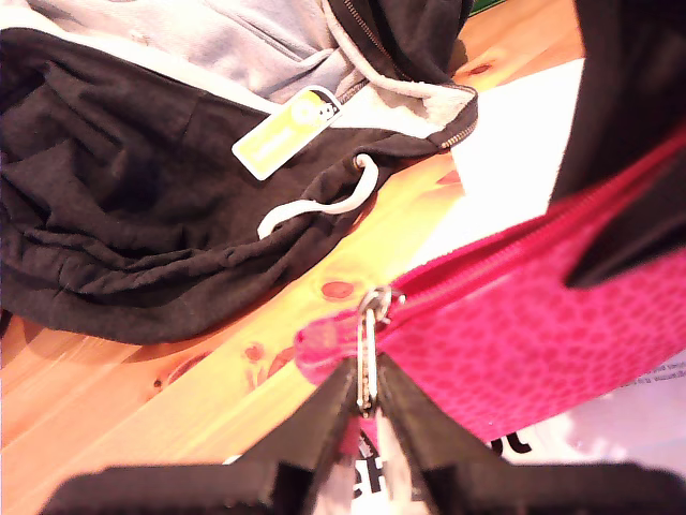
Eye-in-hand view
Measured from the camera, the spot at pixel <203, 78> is 37.8 centimeters away.
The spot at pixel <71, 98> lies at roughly 34.0 centimeters from the camera.
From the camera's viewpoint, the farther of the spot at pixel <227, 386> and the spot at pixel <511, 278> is the spot at pixel <227, 386>.
